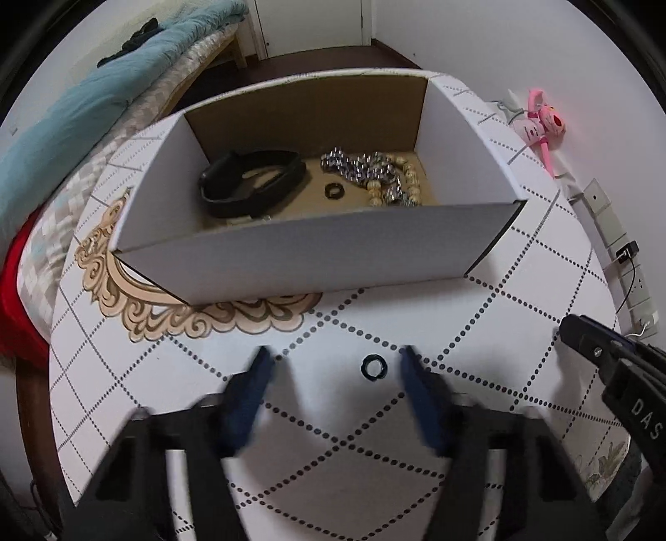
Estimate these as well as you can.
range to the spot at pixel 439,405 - 7 centimetres
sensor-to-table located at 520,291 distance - 13 centimetres
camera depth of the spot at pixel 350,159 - 18 centimetres
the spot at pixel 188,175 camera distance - 14 centimetres
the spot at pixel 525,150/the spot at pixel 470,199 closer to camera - the spot at pixel 470,199
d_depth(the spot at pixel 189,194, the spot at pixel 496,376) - 3 centimetres
